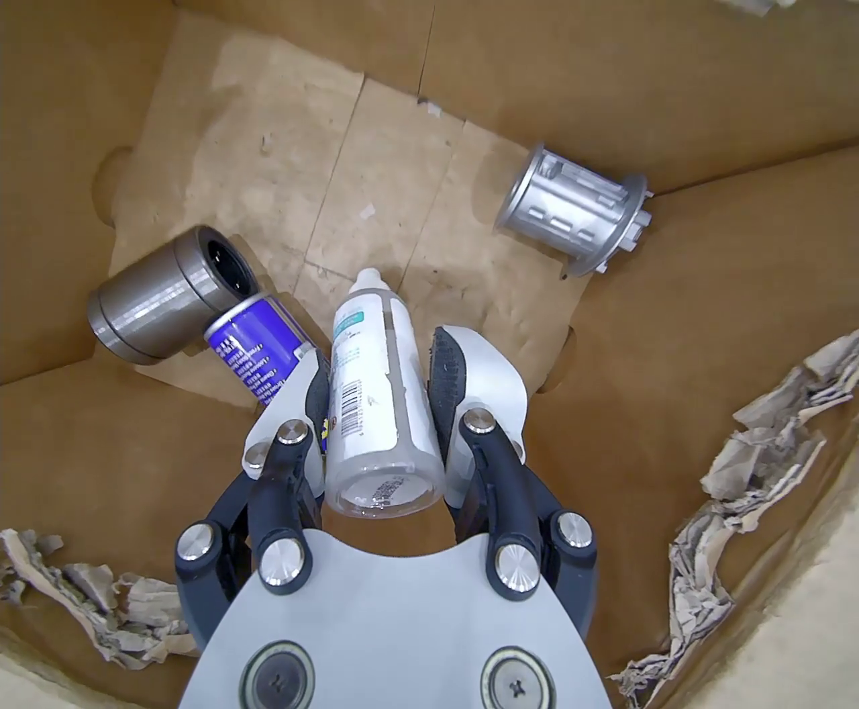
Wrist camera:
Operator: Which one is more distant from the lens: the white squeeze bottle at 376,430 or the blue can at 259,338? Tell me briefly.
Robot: The blue can is further.
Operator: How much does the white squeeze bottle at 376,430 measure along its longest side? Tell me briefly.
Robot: 9.4 cm, roughly.
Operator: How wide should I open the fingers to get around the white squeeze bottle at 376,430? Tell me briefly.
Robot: 3.1 cm, roughly.
